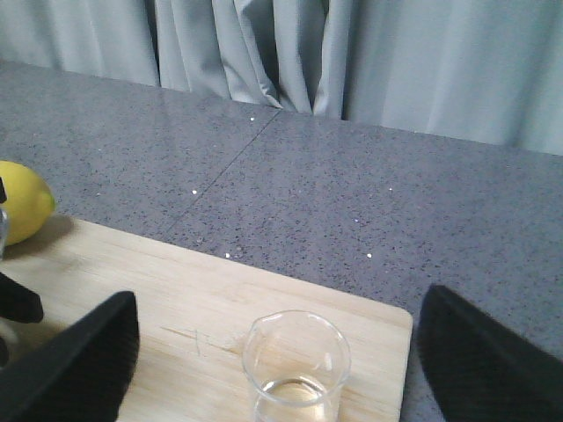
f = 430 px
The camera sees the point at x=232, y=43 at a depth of 0.577 meters.
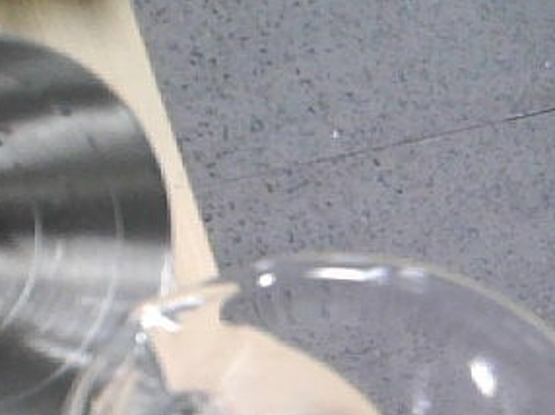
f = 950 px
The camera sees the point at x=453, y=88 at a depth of 0.443 meters.
